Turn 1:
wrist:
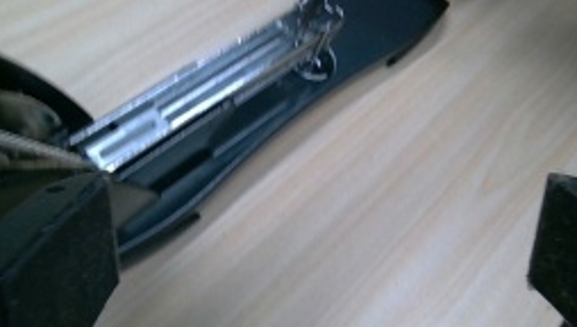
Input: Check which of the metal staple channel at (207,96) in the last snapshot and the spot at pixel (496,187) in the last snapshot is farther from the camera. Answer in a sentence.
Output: The spot at pixel (496,187) in the last snapshot, it's more distant.
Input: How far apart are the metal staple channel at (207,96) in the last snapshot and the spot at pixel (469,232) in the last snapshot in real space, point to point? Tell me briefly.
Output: I get 13.6 cm.
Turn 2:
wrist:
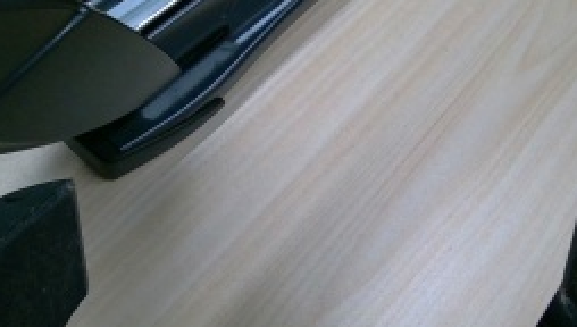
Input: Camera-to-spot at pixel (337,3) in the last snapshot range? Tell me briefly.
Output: It's roughly 21.5 cm from the lens.
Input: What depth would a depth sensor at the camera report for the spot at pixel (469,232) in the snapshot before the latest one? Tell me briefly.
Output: About 22.7 cm from the camera.
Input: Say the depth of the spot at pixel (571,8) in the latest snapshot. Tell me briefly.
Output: Maybe 24.3 cm.
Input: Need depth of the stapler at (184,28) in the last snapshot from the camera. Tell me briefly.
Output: Approximately 15.8 cm.
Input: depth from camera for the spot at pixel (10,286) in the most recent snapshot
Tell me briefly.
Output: 6.8 cm from the camera.
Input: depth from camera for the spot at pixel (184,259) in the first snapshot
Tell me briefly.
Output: Roughly 18.8 cm.
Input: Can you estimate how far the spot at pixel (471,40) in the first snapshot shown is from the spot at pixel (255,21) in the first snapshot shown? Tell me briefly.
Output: My estimate is 12.6 cm.
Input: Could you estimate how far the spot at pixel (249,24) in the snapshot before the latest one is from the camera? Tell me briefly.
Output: It's about 24.9 cm away.
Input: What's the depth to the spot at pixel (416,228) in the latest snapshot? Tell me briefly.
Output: Depth: 18.6 cm.
